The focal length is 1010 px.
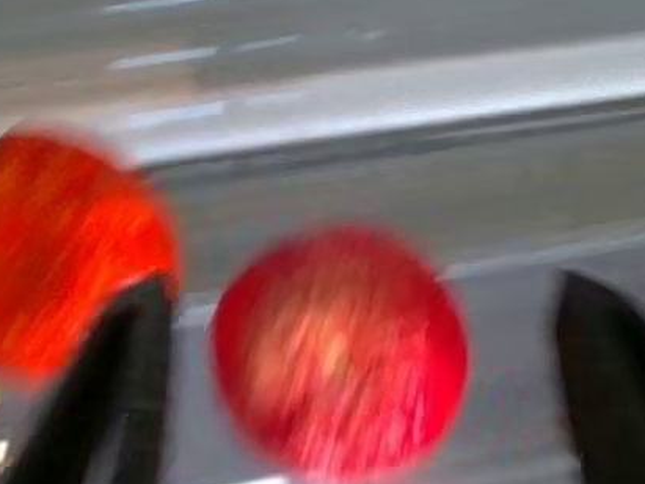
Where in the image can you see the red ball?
[338, 352]

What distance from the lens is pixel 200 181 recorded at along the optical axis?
42.5 cm

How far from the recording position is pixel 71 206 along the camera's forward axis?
0.30 metres

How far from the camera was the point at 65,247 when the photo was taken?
288mm

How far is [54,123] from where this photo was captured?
37.9 centimetres

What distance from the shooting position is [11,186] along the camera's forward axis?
296mm

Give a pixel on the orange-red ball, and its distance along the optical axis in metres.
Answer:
(38, 244), 0.288 metres

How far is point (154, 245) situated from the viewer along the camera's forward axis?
0.995 ft
